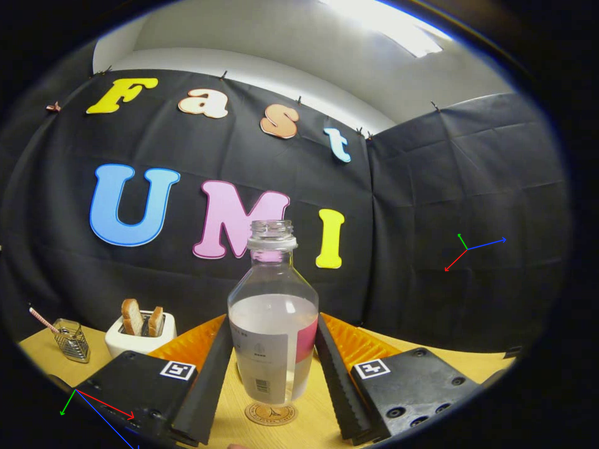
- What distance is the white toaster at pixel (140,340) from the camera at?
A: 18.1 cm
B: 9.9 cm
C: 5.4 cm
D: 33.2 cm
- A
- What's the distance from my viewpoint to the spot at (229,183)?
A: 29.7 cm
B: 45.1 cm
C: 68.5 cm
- C
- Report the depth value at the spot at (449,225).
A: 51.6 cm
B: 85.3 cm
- B
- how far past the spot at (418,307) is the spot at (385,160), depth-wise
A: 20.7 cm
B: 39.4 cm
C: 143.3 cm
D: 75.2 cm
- B
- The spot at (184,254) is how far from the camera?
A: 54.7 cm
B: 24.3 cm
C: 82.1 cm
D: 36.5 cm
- A
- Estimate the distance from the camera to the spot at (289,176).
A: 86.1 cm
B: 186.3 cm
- A
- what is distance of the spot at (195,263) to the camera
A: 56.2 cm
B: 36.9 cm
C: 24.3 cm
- A
